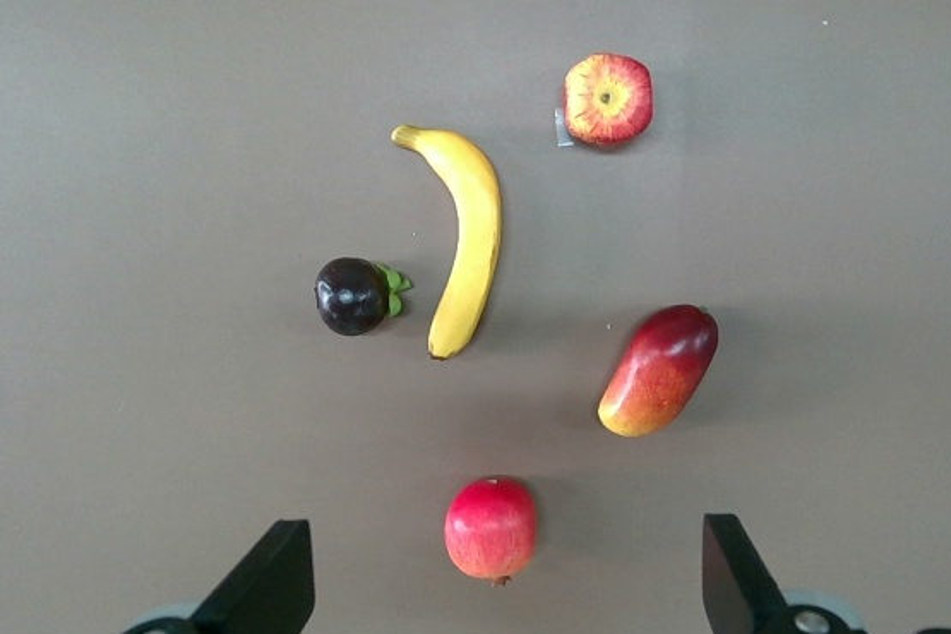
From the camera's view, which of right or left makes the statement 'the small red apple near (607, 89) lies to the ___ of the long yellow banana near (454, 158)' true?
A) left
B) right
B

If a robot sorting these two by position mixed up its rule and ordered them left-to-right instead of right-to-left, which comes first, the long yellow banana near (454, 158) or the small red apple near (607, 89)?
A) the small red apple
B) the long yellow banana
B

